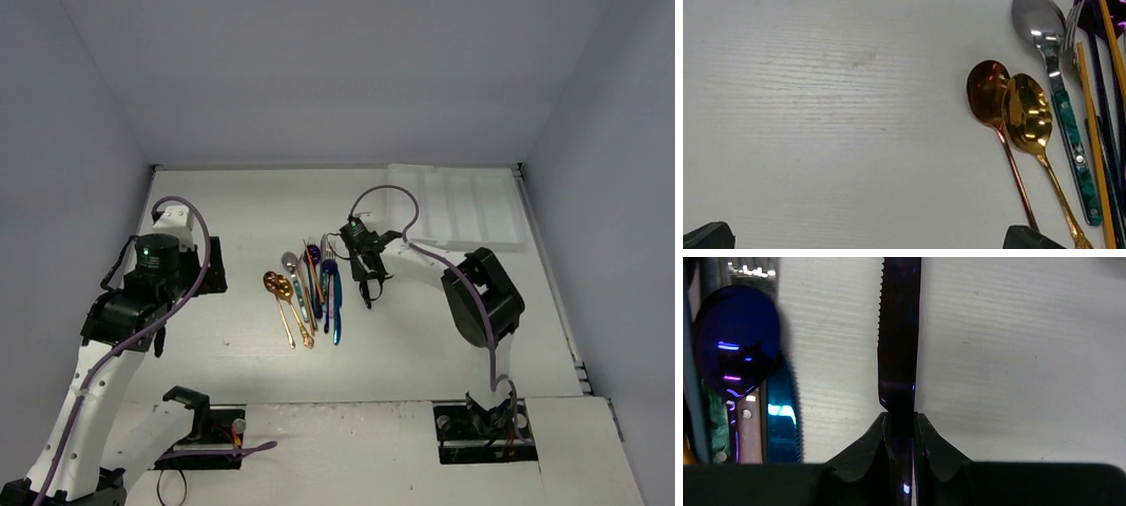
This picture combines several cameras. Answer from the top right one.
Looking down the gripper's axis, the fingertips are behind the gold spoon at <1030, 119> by 18.8 cm.
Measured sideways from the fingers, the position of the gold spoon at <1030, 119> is 11.7 cm to the right.
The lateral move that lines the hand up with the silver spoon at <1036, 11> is 13.2 cm to the right.
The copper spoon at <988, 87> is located 25.6 cm from the end effector's fingertips.
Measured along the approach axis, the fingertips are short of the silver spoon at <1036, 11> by 28.2 cm.
